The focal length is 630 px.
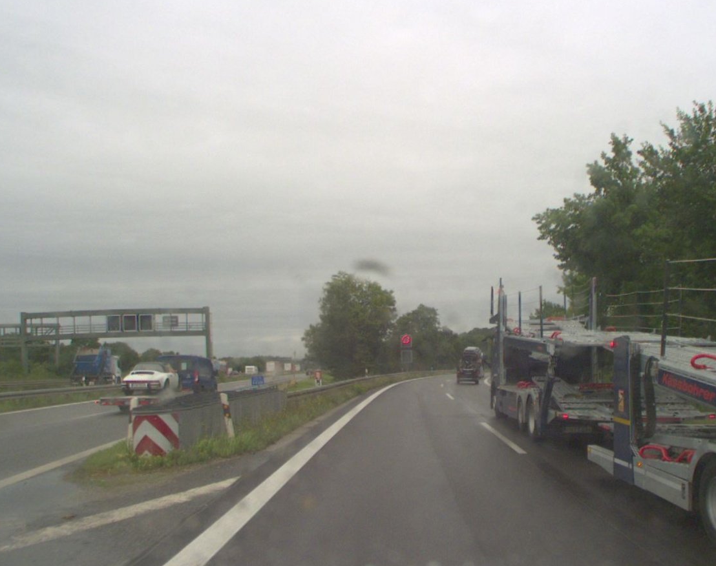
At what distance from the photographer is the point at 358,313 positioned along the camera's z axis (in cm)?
5168

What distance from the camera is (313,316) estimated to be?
59089 mm

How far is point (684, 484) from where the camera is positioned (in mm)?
5459

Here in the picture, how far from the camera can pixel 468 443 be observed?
11.9 metres

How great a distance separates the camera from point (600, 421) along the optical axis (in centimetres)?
897

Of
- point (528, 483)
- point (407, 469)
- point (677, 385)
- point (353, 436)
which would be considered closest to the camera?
point (677, 385)

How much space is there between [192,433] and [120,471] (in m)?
1.45

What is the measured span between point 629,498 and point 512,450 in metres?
4.23

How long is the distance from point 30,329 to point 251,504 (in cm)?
7473

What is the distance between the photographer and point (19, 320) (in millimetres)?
71893

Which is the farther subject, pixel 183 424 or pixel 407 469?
pixel 183 424

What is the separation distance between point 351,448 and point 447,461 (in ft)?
7.18

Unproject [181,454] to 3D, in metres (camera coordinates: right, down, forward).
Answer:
(-2.81, 2.71, 9.86)

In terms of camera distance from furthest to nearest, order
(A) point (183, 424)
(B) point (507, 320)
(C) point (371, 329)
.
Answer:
1. (C) point (371, 329)
2. (B) point (507, 320)
3. (A) point (183, 424)

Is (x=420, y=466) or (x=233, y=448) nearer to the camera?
(x=420, y=466)

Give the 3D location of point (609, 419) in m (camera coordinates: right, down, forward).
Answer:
(3.75, 2.01, 9.06)

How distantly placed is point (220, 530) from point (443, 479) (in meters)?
3.62

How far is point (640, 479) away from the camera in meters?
6.43

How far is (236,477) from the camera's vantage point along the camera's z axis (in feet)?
27.4

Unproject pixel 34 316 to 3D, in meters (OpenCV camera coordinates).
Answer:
(-36.56, 3.86, 72.25)

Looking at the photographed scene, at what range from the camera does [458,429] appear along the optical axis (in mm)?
14828

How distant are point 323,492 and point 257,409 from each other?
7739 millimetres

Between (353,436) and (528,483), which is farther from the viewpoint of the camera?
(353,436)
